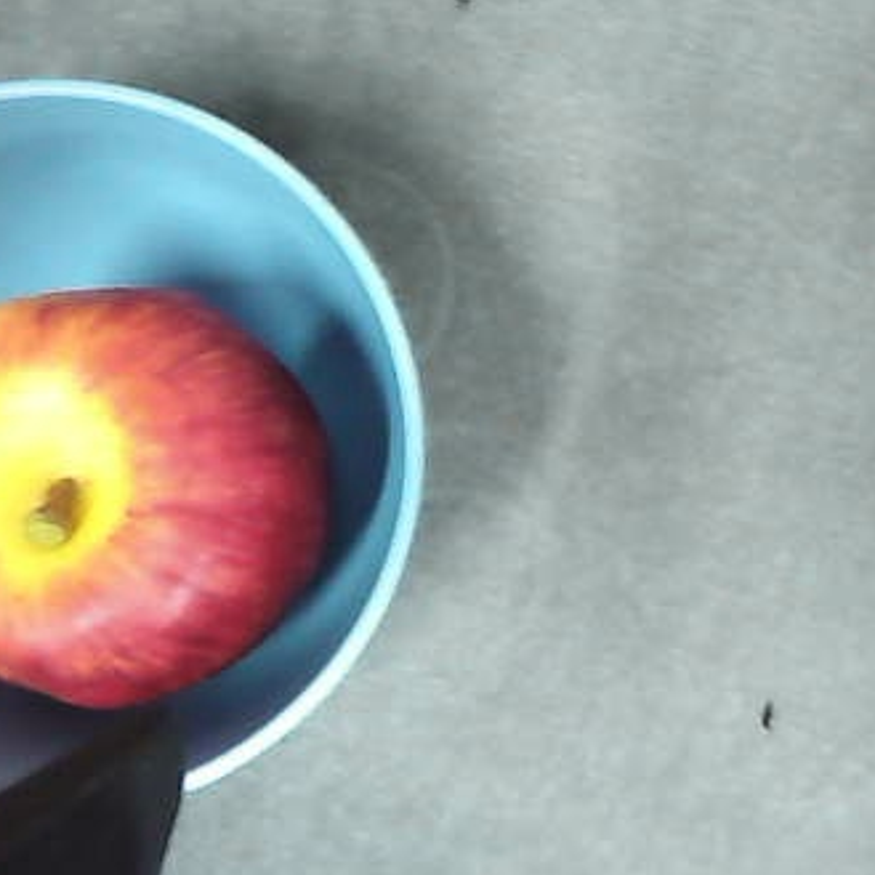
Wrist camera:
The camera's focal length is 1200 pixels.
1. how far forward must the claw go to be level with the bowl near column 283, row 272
Roughly 130 mm.
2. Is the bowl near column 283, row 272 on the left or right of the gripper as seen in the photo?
Left.
